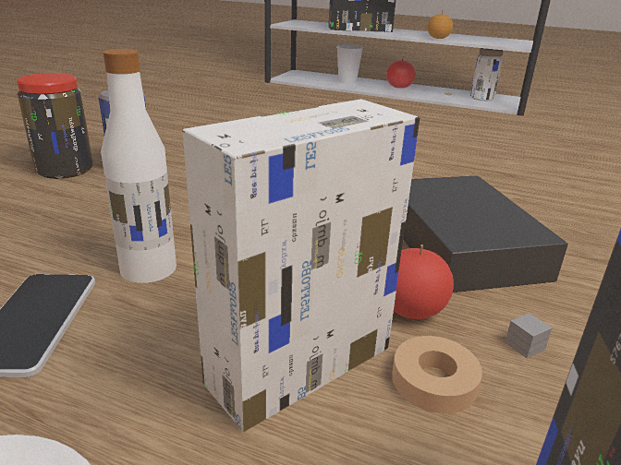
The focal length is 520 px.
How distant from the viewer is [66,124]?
75.5 centimetres

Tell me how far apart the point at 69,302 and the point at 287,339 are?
25.3 cm

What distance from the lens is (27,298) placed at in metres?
0.506

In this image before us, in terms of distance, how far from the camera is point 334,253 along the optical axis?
369mm

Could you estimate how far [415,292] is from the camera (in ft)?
1.558

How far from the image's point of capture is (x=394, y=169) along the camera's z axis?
14.73 inches

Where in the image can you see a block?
(528, 335)

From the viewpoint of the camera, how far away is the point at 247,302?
332 millimetres

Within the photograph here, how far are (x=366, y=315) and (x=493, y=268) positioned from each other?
197 millimetres

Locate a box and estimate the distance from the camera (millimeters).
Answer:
(480, 234), 567 millimeters

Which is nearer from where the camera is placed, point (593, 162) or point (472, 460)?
point (472, 460)

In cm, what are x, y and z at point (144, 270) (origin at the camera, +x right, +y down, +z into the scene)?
(-17.4, 4.0, 54.4)

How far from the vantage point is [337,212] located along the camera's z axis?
1.160 feet

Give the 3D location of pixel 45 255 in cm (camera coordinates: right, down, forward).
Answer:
(-30.3, 2.6, 59.3)

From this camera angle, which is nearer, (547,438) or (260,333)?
(547,438)

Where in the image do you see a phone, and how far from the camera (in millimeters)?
[26, 327], 467 millimeters

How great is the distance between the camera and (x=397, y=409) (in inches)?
16.08

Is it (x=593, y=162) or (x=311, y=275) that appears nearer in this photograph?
(x=311, y=275)

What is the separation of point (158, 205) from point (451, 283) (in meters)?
0.299

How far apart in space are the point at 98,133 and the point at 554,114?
3.412 feet
